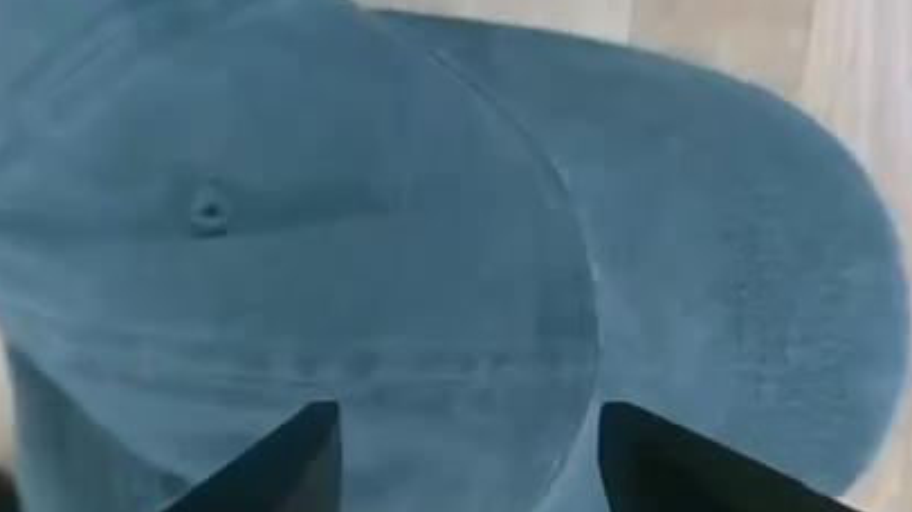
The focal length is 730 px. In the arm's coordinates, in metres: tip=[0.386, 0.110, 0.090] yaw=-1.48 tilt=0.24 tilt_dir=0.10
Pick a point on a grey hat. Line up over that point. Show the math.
Grey hat: pixel (466, 225)
Going straight down, the gripper lands at: (451, 386)
Gap right in the picture ≈ 0.003 m
Gap up in the picture ≈ 0.029 m
Picture right, in the arm's axes = (cos(yaw), sin(yaw)) = (cos(-1.48), sin(-1.48)) = (0.091, -0.996)
Picture up, in the arm's axes = (-sin(yaw), cos(yaw)) = (0.996, 0.091)
Move = gap right × picture right + gap up × picture up = 0.003 × (0.091, -0.996) + 0.029 × (0.996, 0.091) = (0.029, 0.000) m
Goal = tip + move = (0.386, 0.110) + (0.029, 0.000) = (0.415, 0.110) m
Distance to move = √(0.029² + 0.000²) = 0.029 m
Lined up before the move (within 0.02 m)? 0.029 ≥ 0.02, so no
